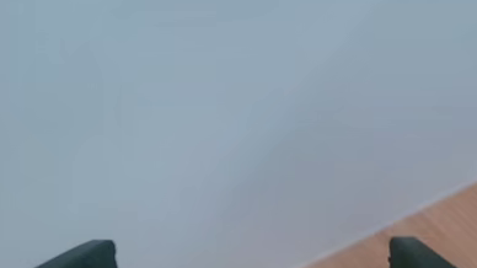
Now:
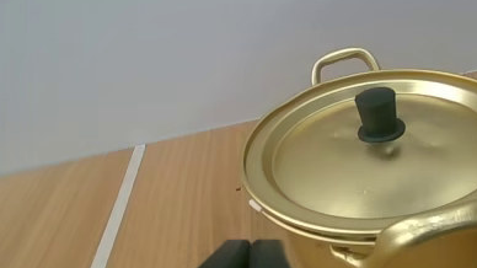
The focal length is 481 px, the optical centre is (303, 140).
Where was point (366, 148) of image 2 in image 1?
out of view
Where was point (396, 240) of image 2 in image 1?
out of view
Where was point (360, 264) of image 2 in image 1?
out of view
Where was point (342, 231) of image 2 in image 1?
out of view
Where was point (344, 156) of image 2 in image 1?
out of view
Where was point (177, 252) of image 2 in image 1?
out of view
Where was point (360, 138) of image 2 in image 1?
out of view
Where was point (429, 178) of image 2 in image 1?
out of view
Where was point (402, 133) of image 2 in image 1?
out of view
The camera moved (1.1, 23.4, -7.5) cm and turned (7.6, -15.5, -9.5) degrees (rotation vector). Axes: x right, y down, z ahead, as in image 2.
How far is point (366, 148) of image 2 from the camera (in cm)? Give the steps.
Same point in image 1: out of view, so can't triangulate
Depth ≈ 27.0 cm
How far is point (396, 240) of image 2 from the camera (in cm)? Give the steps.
Same point in image 1: out of view, so can't triangulate
Depth ≈ 19.5 cm
